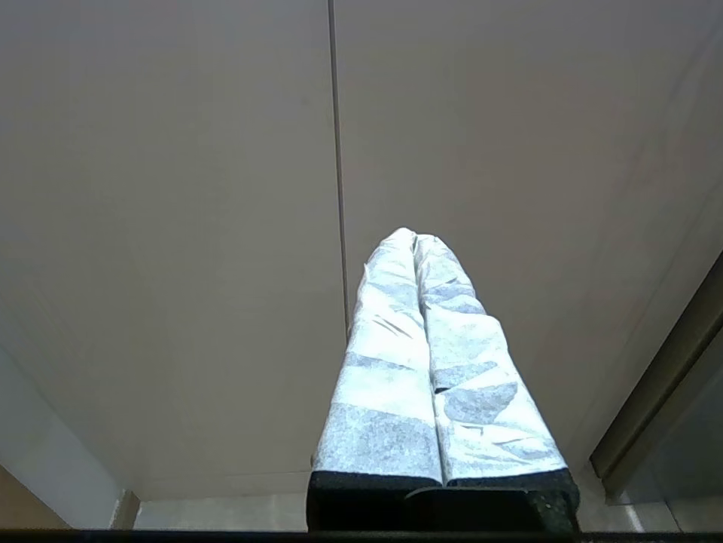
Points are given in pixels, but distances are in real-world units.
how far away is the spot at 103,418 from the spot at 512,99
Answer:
987 mm
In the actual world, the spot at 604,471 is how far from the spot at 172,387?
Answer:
1052 mm
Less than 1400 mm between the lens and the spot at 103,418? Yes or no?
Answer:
yes
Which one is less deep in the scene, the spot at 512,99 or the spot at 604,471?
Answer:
the spot at 512,99
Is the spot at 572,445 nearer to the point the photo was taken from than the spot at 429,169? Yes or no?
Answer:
no
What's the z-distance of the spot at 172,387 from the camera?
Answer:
959 mm
